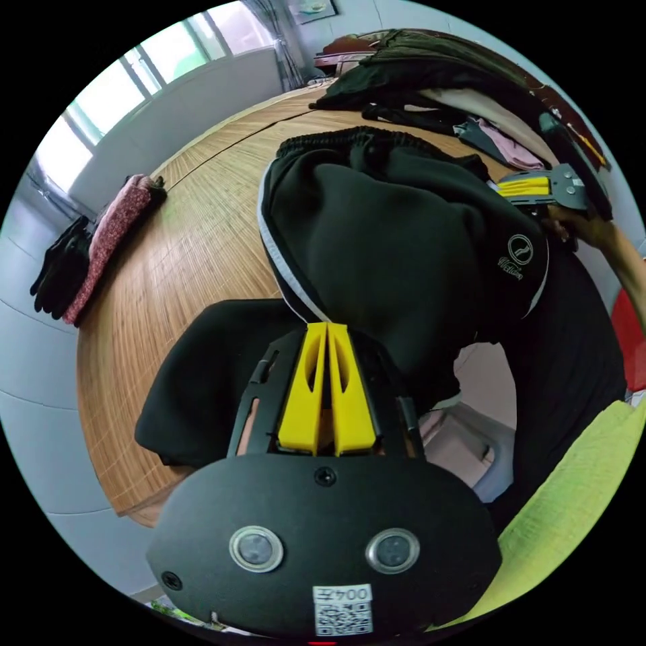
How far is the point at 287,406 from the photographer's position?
0.235 ft

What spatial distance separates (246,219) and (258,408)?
32.4 centimetres

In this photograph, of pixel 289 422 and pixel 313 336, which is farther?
pixel 313 336

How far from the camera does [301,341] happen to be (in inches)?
4.10

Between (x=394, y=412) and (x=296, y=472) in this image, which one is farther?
(x=394, y=412)

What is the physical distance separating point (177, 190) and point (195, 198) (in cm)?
20.8

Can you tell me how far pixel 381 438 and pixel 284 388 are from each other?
0.044m

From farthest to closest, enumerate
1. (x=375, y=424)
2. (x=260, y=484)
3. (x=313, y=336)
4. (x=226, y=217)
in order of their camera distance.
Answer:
(x=226, y=217) > (x=313, y=336) > (x=375, y=424) > (x=260, y=484)

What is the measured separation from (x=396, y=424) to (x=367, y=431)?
0.039 feet

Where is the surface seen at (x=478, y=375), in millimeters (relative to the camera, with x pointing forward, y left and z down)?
(652, -670, 203)

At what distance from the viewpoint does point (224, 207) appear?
308 millimetres

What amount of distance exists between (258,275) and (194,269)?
143 mm

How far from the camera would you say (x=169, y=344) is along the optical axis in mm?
244

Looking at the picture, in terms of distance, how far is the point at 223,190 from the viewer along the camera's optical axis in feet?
1.091

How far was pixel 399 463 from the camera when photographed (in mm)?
48

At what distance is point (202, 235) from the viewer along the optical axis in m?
0.297

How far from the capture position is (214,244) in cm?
27.9

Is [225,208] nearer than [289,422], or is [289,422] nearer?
[289,422]

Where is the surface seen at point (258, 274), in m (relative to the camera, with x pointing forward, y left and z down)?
(0.241, 0.089, -0.073)

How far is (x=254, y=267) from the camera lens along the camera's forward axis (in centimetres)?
24.5

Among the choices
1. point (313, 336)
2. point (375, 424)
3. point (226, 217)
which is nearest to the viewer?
point (375, 424)

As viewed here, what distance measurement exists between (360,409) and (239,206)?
388mm

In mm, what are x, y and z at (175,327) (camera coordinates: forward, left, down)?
(249, 238, -2)
